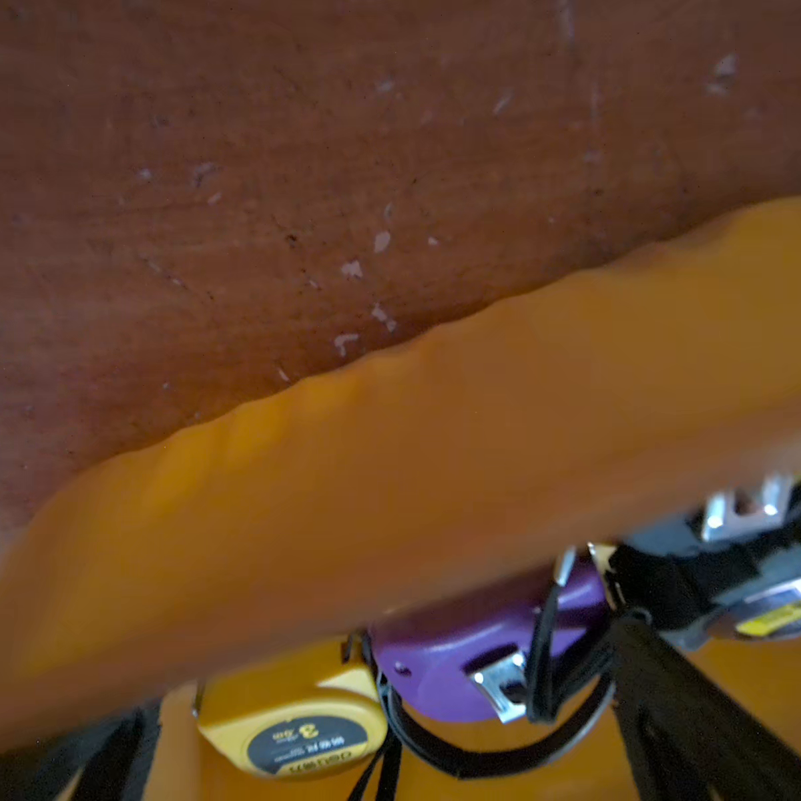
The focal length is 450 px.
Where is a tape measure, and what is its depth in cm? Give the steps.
Location: (290, 715)
Edges: (212, 745), (376, 692)
Size in pixels = sqrt((376 - 212)^2 + (745 - 692)^2) = 172 px
Actual size ≈ 5.4 cm
Distance from the camera = focal length * actual size / size in pixels = 450 * 5.4 / 172 = 14.1 cm
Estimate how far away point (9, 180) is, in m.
0.08
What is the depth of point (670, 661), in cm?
7.4
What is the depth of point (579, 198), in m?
0.10
